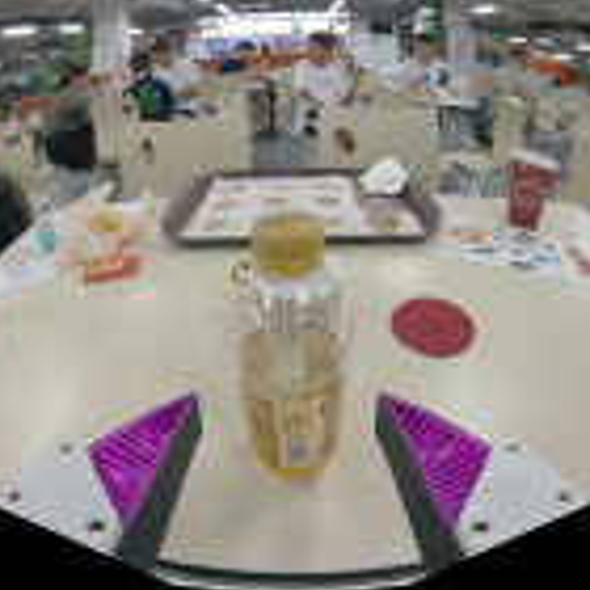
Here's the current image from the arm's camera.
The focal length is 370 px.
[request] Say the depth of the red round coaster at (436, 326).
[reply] 354 mm.
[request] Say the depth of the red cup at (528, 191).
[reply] 492 mm.
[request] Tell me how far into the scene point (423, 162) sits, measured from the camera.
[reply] 883 mm.
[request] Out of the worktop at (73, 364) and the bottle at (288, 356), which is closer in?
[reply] The bottle.
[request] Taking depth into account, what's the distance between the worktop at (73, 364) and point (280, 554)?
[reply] 261 mm.
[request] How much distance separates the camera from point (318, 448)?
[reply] 208 mm.
